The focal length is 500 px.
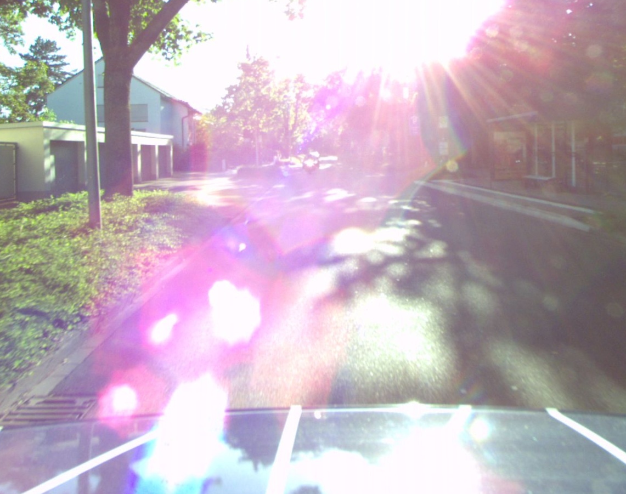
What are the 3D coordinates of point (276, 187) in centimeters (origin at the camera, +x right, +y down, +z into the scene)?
(-179, -293, 2396)

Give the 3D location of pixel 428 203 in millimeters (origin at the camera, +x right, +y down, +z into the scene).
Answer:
(3998, -1605, 17561)

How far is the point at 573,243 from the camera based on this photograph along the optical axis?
9.67 m

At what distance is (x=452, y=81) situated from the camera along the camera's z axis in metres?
25.4

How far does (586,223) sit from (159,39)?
9434mm

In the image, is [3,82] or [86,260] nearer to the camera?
[86,260]

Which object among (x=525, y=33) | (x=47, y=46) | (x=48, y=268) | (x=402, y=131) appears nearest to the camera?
(x=48, y=268)

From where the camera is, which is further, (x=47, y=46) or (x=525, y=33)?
(x=47, y=46)

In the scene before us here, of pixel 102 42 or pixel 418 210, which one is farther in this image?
pixel 418 210

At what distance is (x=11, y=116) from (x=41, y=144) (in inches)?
466

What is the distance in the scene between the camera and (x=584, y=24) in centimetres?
1847

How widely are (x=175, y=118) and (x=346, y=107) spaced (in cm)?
1586

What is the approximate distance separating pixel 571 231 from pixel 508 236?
3.94 feet

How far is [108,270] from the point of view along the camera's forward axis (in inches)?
224

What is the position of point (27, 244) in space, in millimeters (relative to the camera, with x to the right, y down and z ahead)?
(-3318, -40, 5785)

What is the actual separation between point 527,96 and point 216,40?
52.4 ft

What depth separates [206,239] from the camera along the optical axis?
368 inches

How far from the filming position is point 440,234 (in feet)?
35.0

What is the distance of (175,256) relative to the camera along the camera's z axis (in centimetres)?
740

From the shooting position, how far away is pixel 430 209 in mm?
15454

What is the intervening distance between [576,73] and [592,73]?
144 cm

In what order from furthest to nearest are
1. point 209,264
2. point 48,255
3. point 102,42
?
point 102,42 > point 209,264 > point 48,255

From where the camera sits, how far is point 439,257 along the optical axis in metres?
8.30
